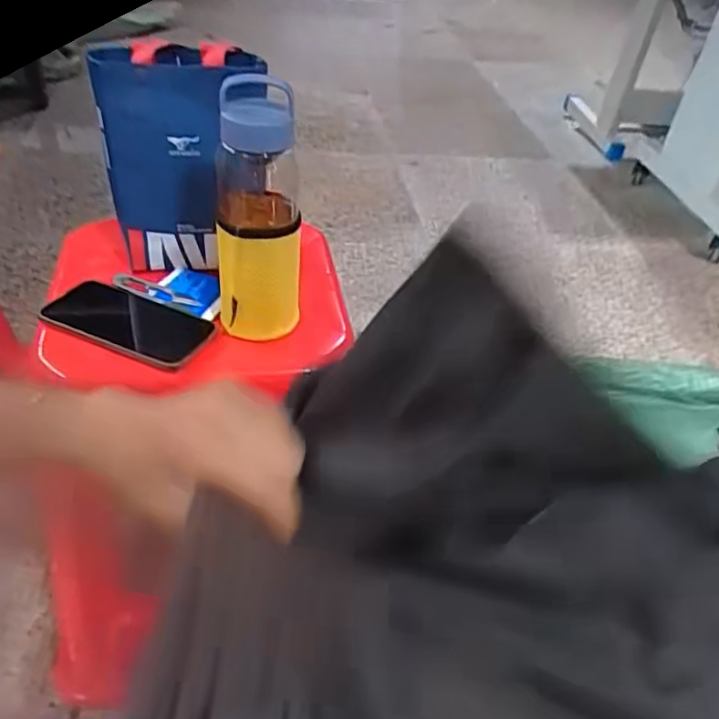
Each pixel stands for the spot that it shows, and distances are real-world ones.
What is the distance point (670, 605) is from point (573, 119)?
2.107m

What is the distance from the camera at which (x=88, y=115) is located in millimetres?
1839

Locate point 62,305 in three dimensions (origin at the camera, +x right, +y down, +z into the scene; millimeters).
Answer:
(-294, -54, 635)

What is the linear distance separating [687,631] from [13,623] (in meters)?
0.823

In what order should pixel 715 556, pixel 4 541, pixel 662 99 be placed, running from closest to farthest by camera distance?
pixel 715 556, pixel 4 541, pixel 662 99

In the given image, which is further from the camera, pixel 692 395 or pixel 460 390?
pixel 692 395

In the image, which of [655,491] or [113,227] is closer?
[655,491]

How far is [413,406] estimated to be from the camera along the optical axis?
1.039 ft

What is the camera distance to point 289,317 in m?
0.605

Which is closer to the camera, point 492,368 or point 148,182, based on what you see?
point 492,368

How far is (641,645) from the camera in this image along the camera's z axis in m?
0.389

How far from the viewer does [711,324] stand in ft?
4.962

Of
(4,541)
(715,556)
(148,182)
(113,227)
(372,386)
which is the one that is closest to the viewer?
(372,386)

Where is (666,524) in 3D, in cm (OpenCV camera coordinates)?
(17.8, 9.6, 37.2)

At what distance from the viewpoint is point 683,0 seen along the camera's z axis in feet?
5.857

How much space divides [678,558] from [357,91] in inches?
84.63

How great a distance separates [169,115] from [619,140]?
195.7 centimetres

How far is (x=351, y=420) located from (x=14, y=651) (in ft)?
2.425

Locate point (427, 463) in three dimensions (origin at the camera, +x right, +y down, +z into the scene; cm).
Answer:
(3.2, 4.9, 30.6)

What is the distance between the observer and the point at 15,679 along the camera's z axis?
80.9 centimetres

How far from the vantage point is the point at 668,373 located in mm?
1255

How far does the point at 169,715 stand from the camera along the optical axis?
23.5cm

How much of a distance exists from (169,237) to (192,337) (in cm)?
10.1
